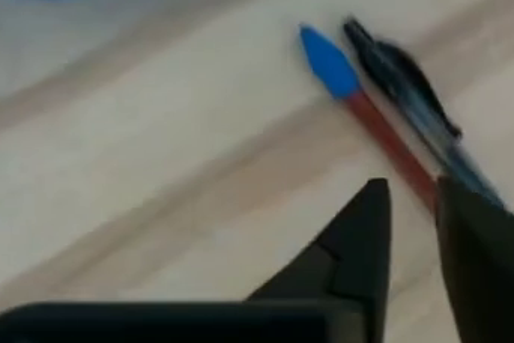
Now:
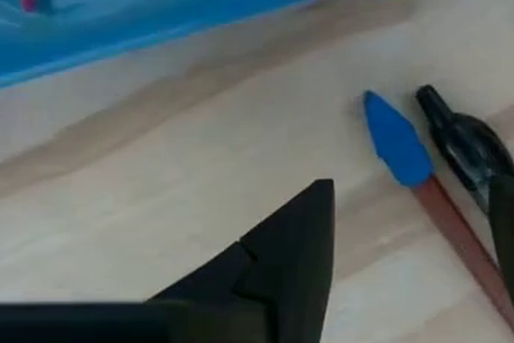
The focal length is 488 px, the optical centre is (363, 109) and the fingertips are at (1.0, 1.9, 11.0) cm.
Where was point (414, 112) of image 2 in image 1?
[342, 40]
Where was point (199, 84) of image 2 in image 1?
[171, 28]
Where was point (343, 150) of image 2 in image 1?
[287, 79]
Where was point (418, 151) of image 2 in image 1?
[348, 71]
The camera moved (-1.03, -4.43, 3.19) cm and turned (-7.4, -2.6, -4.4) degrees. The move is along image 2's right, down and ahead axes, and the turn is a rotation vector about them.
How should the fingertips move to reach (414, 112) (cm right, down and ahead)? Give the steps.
In image 1: (342, 40)
Lens distortion: small
With the camera's turn undone = (342, 40) rotated by (7.4, 2.6, 4.4) degrees = (372, -26)
Disparity in y = -26 − 112 = -138 px
Pixels from centre = -26 − 109 = -135 px
Depth = (focal length × move down − pixels from centre × move ahead) ÷ disparity = (488 × (-4.43) − (-135) × 3.19) ÷ (-138) = (-2161.84 − (-430.65)) ÷ (-138) = -1731.19 ÷ (-138) = 12.5 cm
Right of the camera = (x − centre x) × depth ÷ focal length = (414 − 363) × 12.5 ÷ 488 = 1.3 cm
Down from the camera = (y − centre y) × depth ÷ focal length = (112 − 109) × 12.5 ÷ 488 = 0.1 cm
Offset = (right, down, depth) − fingertips = (1.3, 0.1, 12.5) − (1.0, 1.9, 11.0) = (0.3, -1.8, 1.5) cm
Between the fingers? no
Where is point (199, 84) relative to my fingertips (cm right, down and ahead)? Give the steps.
In image 1: (171, 28)
Lens distortion: small
With the camera's turn undone = (171, 28) rotated by (7.4, 2.6, 4.4) degrees = (200, -51)
Disparity in y = -51 − 84 = -135 px
Pixels from centre = -51 − 109 = -160 px
Depth = (focal length × move down − pixels from centre × move ahead) ÷ disparity = (488 × (-4.43) − (-160) × 3.19) ÷ (-135) = (-2161.84 − (-510.4)) ÷ (-135) = -1651.44 ÷ (-135) = 12.2 cm
Right of the camera = (x − centre x) × depth ÷ focal length = (199 − 363) × 12.2 ÷ 488 = -4.1 cm
Down from the camera = (y − centre y) × depth ÷ focal length = (84 − 109) × 12.2 ÷ 488 = -0.6 cm
Offset = (right, down, depth) − fingertips = (-4.1, -0.6, 12.2) − (1.0, 1.9, 11.0) = (-5.1, -2.5, 1.2) cm
Between the fingers? no
